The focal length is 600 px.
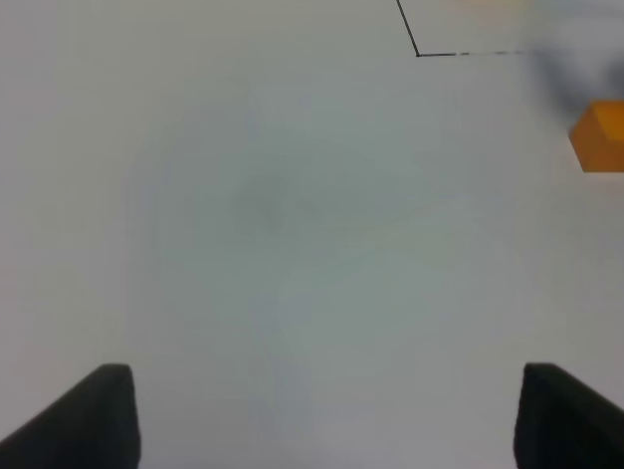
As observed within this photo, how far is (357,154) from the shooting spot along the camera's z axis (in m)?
0.439

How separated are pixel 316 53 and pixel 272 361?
28.0 centimetres

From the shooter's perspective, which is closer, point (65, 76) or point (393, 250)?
point (393, 250)

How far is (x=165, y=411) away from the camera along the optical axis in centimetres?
31.4

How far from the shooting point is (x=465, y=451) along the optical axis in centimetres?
31.4

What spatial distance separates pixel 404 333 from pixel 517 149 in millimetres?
187

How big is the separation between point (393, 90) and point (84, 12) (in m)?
0.267

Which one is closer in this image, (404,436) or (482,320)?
(404,436)

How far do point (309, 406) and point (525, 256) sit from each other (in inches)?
7.00

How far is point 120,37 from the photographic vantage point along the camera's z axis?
497 mm

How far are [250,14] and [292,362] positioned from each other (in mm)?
329

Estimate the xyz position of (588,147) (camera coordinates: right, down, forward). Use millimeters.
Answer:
(204, -64, 447)

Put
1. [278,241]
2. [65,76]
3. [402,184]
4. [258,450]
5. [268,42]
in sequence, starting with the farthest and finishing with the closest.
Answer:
[268,42], [65,76], [402,184], [278,241], [258,450]

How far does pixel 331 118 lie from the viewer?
46.1cm

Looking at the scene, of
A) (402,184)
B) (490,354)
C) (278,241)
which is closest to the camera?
(490,354)

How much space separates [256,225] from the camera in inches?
15.47

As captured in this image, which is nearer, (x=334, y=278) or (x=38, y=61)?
(x=334, y=278)

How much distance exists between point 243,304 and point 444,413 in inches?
5.06

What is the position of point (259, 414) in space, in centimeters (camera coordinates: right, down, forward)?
(-2.8, 9.4, 31.7)

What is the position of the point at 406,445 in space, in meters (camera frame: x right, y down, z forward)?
(0.049, 0.109, 0.313)

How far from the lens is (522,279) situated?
1.263ft

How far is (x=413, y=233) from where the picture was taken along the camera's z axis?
400 millimetres

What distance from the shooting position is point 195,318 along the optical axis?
34.9cm
